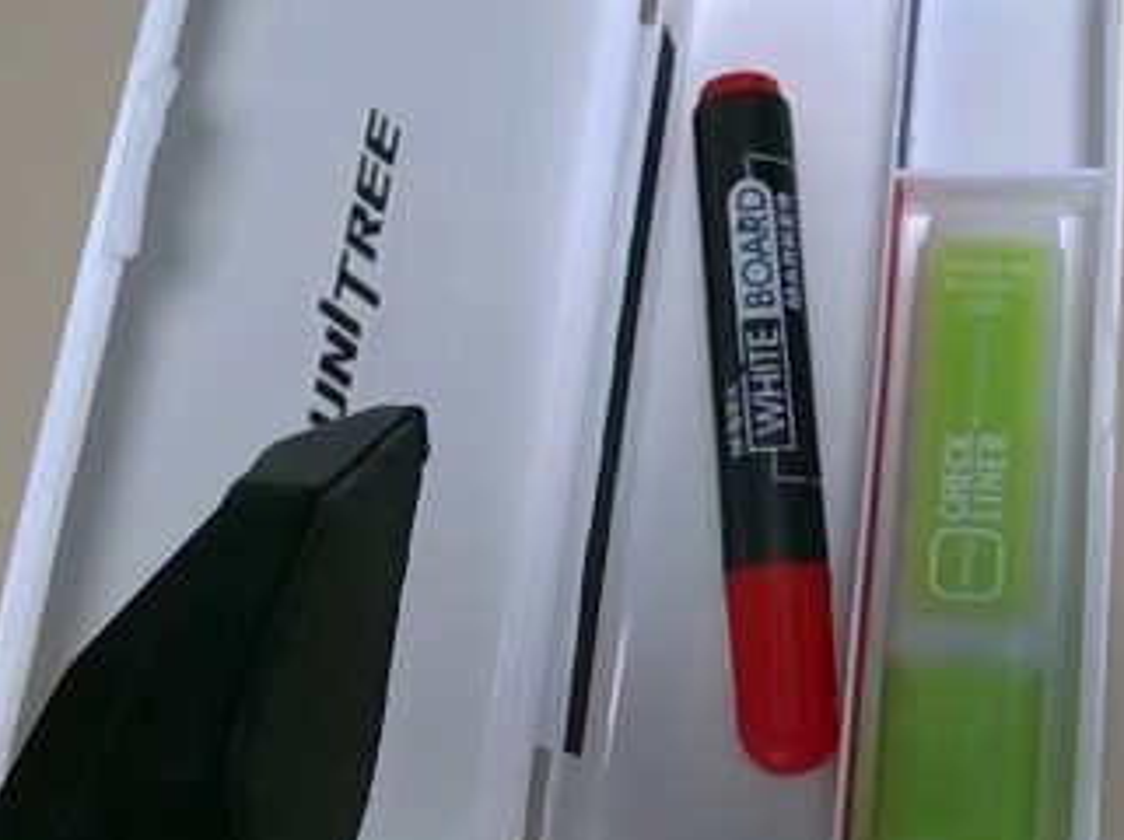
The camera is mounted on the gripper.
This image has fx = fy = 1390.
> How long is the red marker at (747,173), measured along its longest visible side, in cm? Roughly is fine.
12 cm
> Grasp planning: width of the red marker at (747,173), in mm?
16 mm
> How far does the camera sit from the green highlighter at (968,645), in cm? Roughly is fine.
22 cm
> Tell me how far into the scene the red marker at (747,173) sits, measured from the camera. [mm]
248 mm
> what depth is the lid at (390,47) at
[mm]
227 mm
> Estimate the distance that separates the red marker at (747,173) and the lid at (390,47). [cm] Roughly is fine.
6 cm
